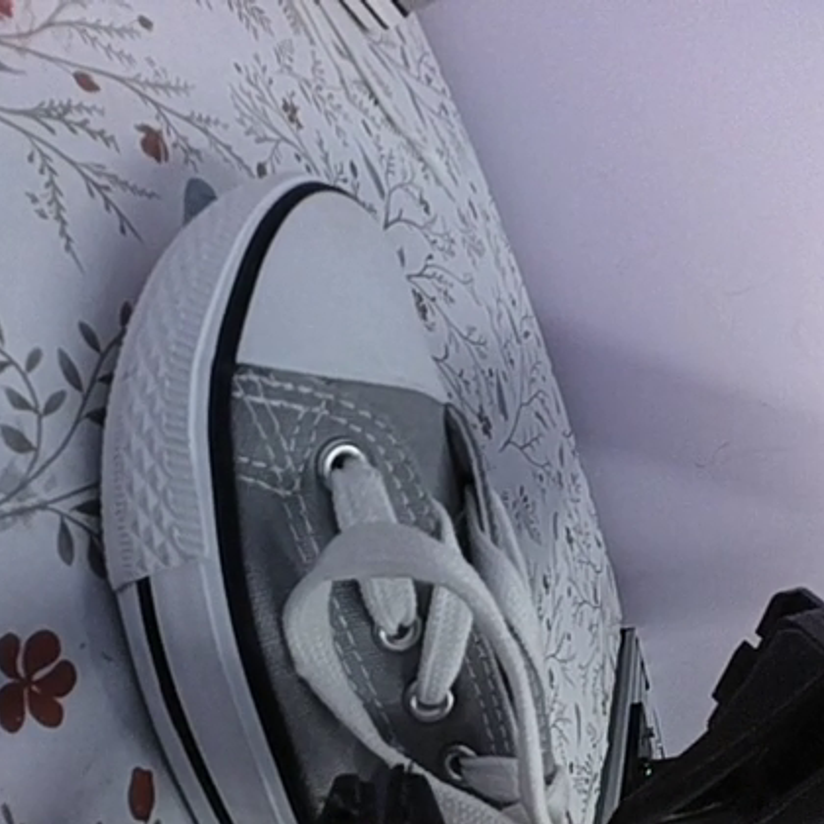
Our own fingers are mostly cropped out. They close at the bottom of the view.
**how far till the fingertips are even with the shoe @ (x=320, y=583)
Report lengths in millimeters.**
Around 22 mm forward.

